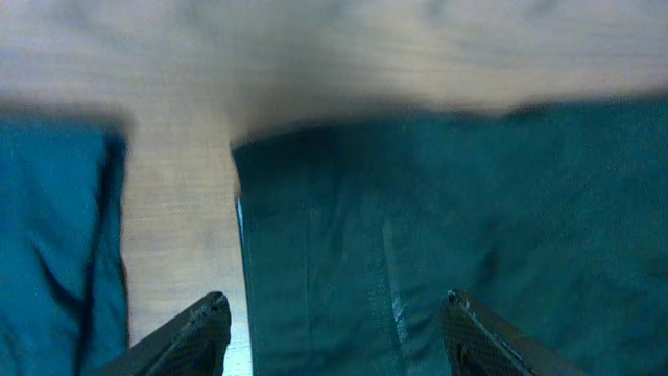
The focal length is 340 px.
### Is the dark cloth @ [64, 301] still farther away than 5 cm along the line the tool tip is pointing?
Yep.

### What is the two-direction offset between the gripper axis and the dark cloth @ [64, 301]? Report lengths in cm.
15.9 left and 7.3 down

